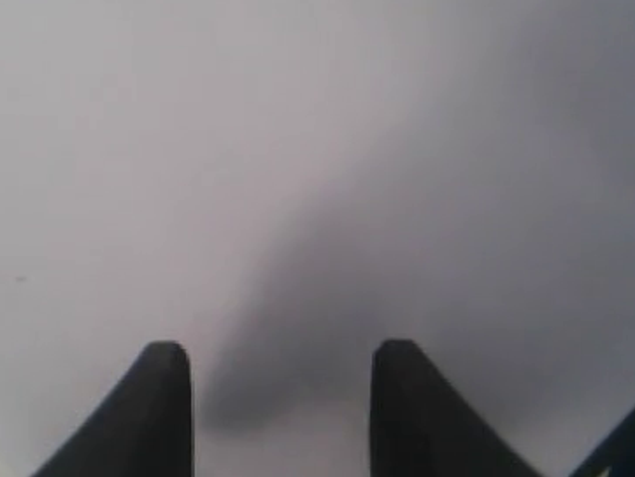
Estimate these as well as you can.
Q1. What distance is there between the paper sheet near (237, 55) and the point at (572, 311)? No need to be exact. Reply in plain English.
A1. roughly 6 cm

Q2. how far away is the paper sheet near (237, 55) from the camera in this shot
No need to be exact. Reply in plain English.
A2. Somewhere near 13 cm.

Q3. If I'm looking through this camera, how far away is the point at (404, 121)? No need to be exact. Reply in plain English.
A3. 13 cm or so.

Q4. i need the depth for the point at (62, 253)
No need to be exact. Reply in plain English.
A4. It's 13 cm away.

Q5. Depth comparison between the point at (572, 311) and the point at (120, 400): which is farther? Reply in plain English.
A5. That would be the point at (572, 311).

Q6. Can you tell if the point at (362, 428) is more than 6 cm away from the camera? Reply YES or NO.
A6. YES.

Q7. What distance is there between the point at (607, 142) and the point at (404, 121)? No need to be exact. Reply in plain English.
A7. Looks like 3 cm.

